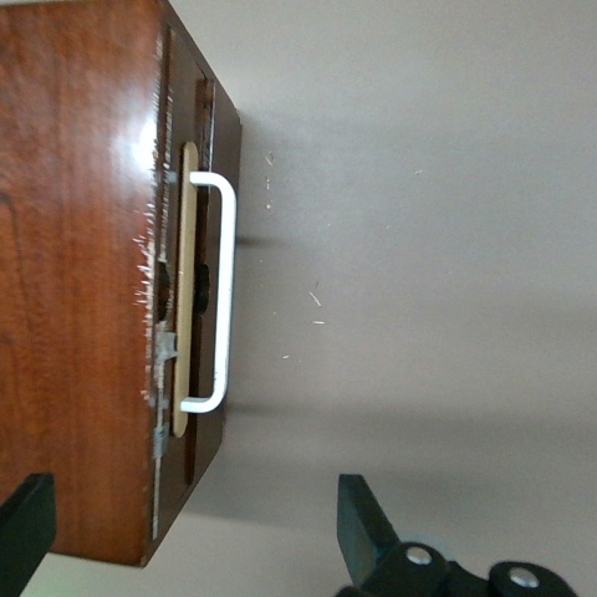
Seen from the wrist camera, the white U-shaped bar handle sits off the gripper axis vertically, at 131 millimetres up.
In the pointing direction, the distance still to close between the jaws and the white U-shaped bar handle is 170 millimetres.
